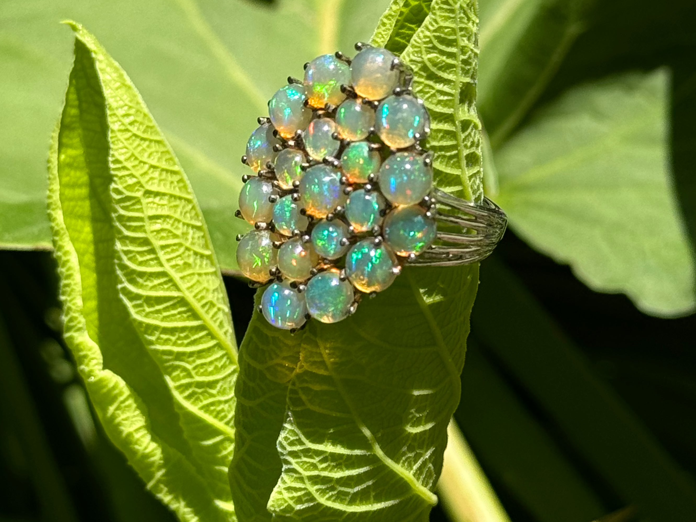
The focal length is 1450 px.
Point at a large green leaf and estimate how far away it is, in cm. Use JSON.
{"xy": [140, 292], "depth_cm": 13.2}
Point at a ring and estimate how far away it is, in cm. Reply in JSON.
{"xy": [348, 192], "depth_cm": 12.5}
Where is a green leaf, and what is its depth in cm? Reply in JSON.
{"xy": [603, 191], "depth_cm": 19.0}
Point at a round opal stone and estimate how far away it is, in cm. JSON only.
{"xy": [401, 121], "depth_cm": 12.0}
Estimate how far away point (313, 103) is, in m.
0.13
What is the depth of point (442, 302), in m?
0.13
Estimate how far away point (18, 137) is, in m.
0.18
